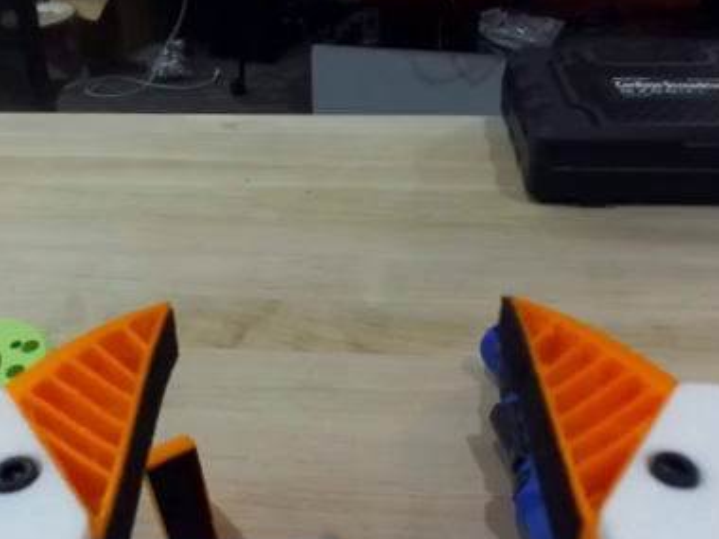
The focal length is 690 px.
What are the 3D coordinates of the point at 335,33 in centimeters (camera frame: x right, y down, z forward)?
(-10.2, -99.5, 291.9)

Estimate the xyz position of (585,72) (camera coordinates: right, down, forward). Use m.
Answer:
(0.181, -0.158, 0.566)

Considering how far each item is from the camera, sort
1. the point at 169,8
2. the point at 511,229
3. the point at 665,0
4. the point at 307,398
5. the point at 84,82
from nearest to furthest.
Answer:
the point at 307,398
the point at 511,229
the point at 665,0
the point at 84,82
the point at 169,8

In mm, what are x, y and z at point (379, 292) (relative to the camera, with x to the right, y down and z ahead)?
(12, 15, 447)

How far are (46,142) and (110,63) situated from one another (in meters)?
2.695

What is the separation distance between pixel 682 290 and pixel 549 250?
8.5cm

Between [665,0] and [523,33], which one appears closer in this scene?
[665,0]

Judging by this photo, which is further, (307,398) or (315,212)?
(315,212)

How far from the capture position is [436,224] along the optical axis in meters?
0.508

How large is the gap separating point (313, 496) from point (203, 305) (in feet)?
0.518

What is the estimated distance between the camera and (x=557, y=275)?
459mm

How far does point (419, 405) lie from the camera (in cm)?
37.2

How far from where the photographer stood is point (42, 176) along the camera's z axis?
1.846 feet

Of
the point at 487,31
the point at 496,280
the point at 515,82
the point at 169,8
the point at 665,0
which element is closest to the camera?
the point at 496,280

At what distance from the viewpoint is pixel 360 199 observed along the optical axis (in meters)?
0.534

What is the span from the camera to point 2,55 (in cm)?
119.8

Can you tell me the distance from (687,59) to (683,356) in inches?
11.84

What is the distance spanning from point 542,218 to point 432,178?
94 mm

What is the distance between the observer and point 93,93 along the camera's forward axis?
2.797 metres

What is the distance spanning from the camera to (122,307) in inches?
17.08

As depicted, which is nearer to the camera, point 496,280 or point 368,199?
point 496,280

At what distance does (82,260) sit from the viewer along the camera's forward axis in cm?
47.3
